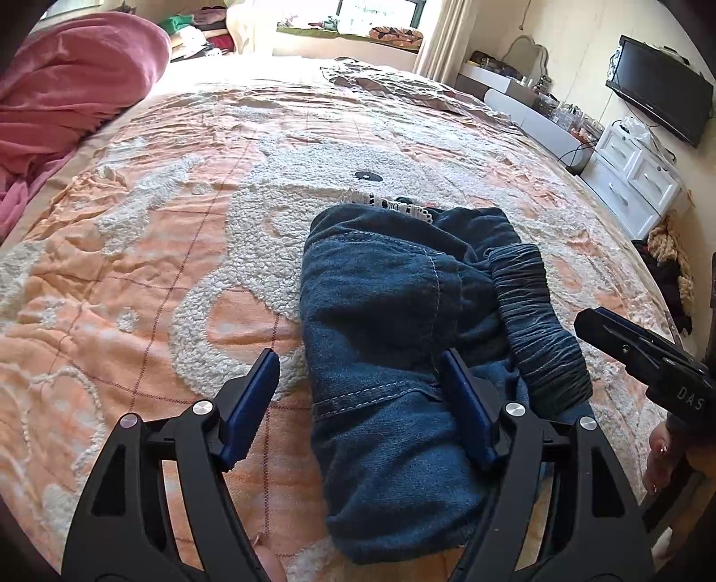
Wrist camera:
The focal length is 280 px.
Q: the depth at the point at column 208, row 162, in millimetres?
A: 260mm
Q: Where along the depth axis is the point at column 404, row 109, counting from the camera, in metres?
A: 0.564m
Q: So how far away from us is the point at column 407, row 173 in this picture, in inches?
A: 12.3in
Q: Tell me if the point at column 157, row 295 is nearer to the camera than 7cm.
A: no
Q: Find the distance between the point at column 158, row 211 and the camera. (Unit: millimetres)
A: 193mm
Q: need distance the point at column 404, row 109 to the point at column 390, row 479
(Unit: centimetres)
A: 70.2cm
